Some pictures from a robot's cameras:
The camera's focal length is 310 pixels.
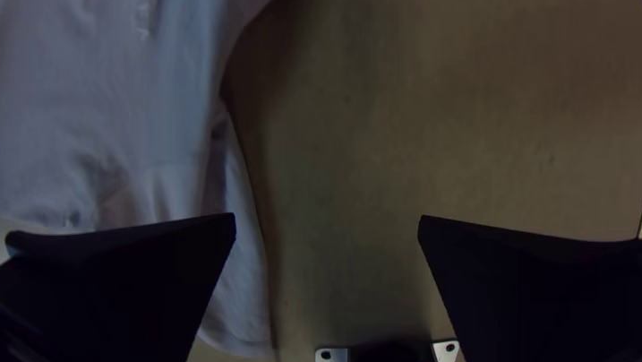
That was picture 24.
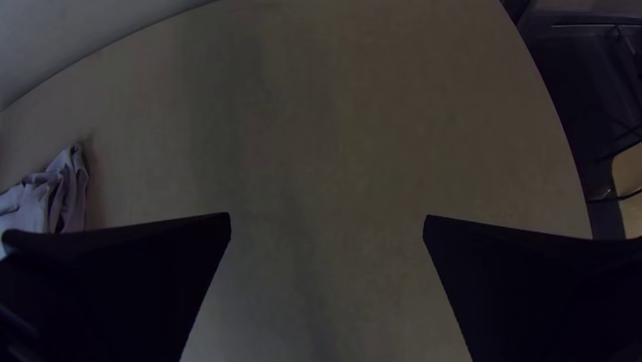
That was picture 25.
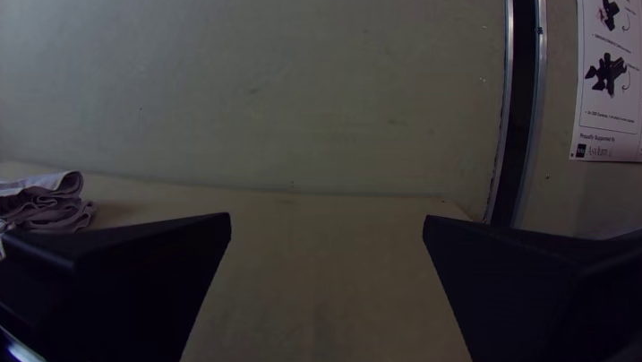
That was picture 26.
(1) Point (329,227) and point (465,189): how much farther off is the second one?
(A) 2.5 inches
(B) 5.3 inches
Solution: B
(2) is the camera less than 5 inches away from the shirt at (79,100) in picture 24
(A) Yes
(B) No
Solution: B
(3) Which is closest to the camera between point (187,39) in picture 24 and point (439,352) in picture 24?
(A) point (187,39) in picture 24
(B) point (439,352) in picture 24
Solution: A
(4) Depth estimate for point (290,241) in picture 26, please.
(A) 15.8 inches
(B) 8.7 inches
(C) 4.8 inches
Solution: A
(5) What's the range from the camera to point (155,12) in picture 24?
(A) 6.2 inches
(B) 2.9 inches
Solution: A
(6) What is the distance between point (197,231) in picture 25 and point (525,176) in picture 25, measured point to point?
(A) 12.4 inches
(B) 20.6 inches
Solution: A
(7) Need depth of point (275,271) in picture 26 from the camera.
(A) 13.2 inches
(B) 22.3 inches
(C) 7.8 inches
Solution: A
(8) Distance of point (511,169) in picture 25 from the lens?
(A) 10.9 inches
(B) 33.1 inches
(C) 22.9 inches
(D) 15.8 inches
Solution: A
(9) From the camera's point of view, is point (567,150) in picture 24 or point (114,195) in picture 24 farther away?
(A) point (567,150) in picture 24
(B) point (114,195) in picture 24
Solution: B
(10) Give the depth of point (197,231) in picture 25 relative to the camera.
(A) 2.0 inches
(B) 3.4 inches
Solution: B
